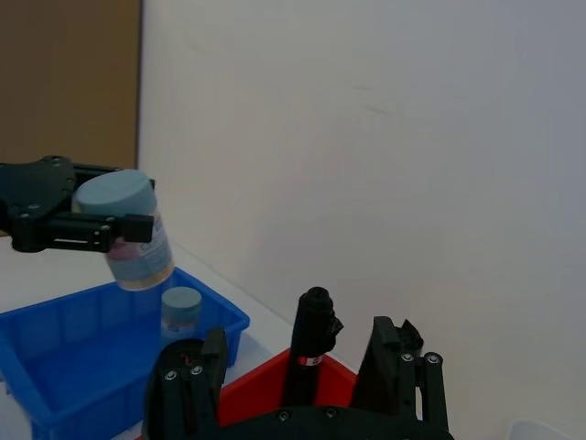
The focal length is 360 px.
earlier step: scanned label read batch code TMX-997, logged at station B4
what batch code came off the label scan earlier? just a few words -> batch code TMX-997
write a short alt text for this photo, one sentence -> a black robot gripper holds a lidded jar above a blue bin beside a plain pale wall.
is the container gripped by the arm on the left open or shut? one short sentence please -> it's shut, with its lid on.
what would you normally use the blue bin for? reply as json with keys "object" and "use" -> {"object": "blue bin", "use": "holding and sorting items"}
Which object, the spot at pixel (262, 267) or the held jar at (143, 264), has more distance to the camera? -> The spot at pixel (262, 267).
